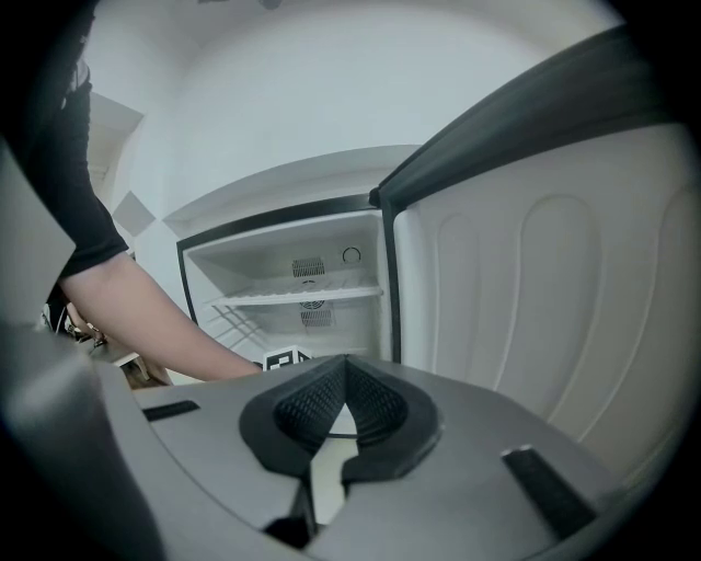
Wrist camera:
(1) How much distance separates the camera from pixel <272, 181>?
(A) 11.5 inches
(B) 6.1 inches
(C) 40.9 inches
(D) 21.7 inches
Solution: D
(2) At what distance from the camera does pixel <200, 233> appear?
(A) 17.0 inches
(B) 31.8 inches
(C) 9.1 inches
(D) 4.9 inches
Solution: C
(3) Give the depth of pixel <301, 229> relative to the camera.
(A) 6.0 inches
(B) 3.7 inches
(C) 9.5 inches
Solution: C
